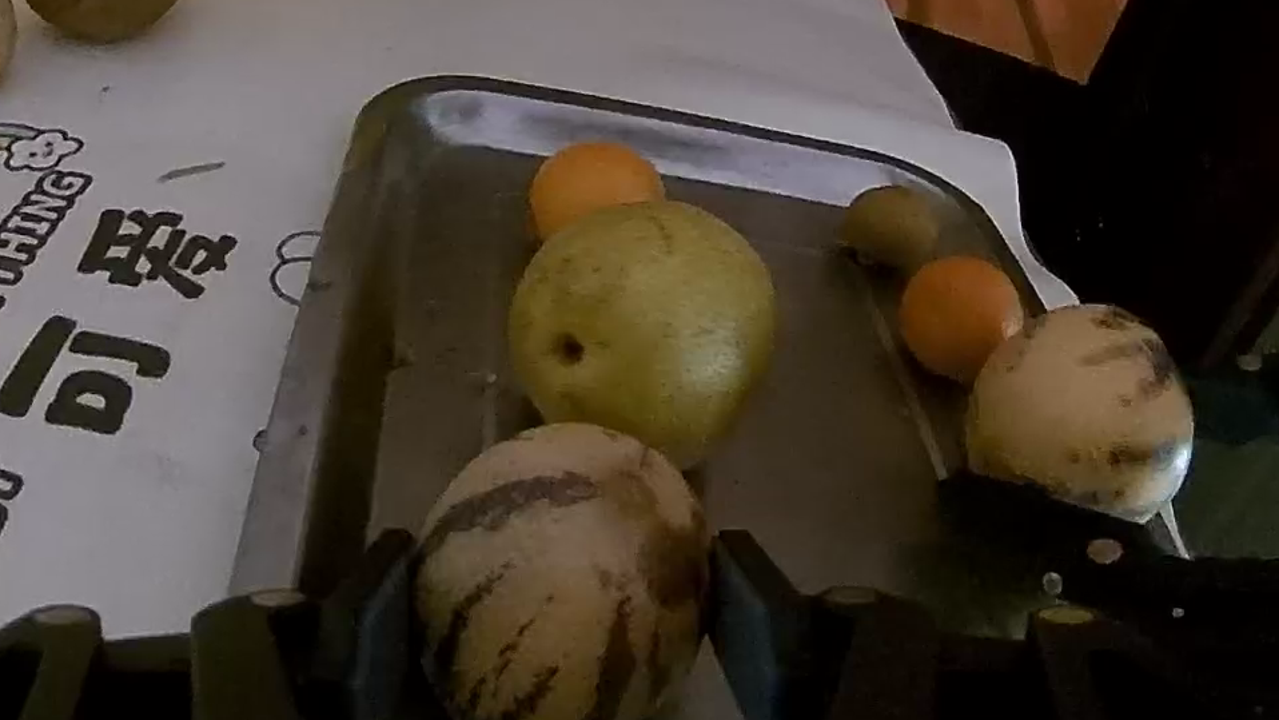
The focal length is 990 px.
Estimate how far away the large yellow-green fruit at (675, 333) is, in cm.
19.6
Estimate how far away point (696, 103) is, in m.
0.361
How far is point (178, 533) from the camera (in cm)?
16.9
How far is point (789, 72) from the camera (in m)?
0.414
